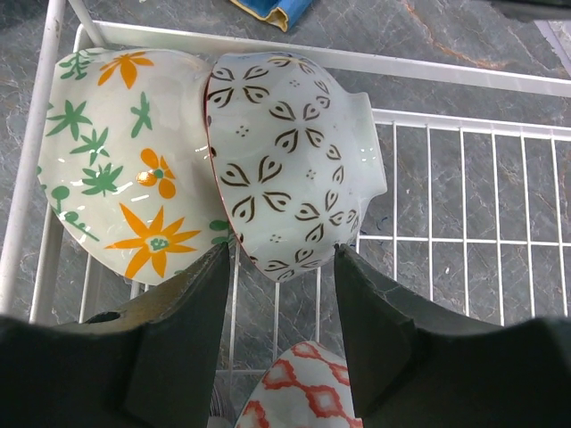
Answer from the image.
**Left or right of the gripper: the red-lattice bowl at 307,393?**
Measured against the claw, the red-lattice bowl at 307,393 lies right.

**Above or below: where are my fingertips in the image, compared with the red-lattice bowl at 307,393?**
The fingertips appear above the red-lattice bowl at 307,393 in the image.

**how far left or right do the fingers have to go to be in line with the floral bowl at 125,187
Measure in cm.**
The left/right gap between the gripper fingers and the floral bowl at 125,187 measures 5.7 centimeters to the left.

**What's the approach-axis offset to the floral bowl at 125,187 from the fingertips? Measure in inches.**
The along-axis distance from the fingertips to the floral bowl at 125,187 works out to 0.3 inches.

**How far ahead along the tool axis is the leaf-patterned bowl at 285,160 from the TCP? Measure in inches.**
Only counting the approach direction, the leaf-patterned bowl at 285,160 is forward of the fingertip plane by 0.6 inches.

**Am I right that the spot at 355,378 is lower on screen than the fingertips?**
Yes.

